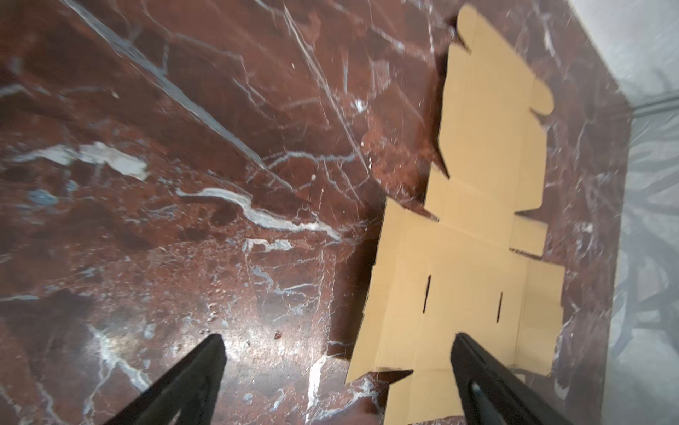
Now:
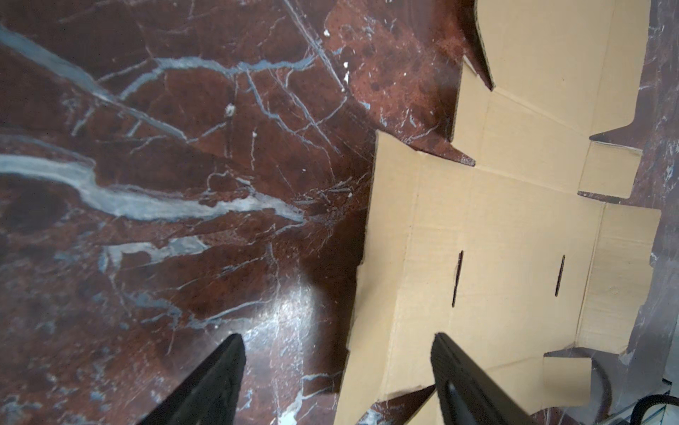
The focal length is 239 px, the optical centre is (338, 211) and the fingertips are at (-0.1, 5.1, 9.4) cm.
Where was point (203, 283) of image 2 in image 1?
[286, 267]
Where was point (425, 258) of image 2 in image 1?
[407, 275]
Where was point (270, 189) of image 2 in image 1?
[326, 220]
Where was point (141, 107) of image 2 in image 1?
[276, 172]
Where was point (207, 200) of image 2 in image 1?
[295, 221]
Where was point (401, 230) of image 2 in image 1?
[394, 254]
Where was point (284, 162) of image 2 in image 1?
[335, 206]
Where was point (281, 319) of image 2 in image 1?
[321, 298]
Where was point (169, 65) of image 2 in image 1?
[291, 154]
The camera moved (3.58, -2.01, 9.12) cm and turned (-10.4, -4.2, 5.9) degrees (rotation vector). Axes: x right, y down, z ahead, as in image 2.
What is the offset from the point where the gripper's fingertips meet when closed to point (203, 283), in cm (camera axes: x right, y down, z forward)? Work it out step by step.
Same point in image 1: (286, 267)
Lens distortion: small
With the camera's turn undone = (286, 267) rotated by (10.4, 4.2, -5.9) degrees = (309, 226)
Parallax in x = 309 - 203 = 106 px
Pixels from centre = 309 - 338 = -29 px
Depth = (focal length · move right - pixels from centre · move ahead) / parallax = (239 · 3.58 - (-29) · 9.12) / 106 = (855.62 - (-264.48)) / 106 = 1120.1 / 106 = 10.6 cm
Right of the camera ≈ -6.0 cm
Down from the camera ≈ 3.0 cm
Offset = (right, down, depth) - fingertips = (-6.0, 3.0, 10.6) - (-0.1, 5.1, 9.4) = (-5.9, -2.1, 1.2) cm
Between the fingers? no
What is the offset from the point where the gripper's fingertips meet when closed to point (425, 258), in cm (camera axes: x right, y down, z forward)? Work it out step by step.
Same point in image 1: (407, 275)
Lens distortion: small, but non-square pixels can throw off triangulation
Depth by eye ≈ 15.9 cm
Right of the camera ≈ 5.8 cm
Down from the camera ≈ 2.9 cm
Offset = (right, down, depth) - fingertips = (5.8, 2.9, 15.9) - (-0.1, 5.1, 9.4) = (5.9, -2.2, 6.5) cm
Between the fingers? no
